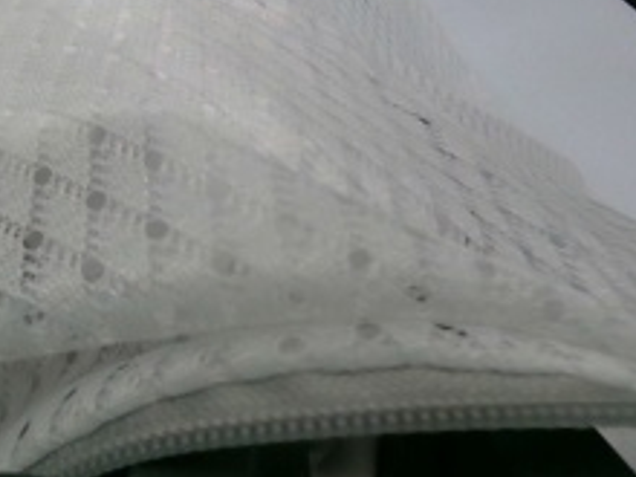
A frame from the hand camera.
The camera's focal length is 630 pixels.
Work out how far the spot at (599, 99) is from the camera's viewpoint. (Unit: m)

Maybe 0.311 meters.

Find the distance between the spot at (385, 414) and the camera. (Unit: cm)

I'd estimate 6.5 centimeters.

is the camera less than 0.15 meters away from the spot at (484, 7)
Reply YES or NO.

NO.

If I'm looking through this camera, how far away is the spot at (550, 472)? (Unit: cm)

6.0 centimeters from the camera.

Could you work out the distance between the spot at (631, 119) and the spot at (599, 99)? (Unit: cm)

Looks like 1.7 centimeters.

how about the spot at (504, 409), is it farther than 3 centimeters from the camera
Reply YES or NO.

YES.

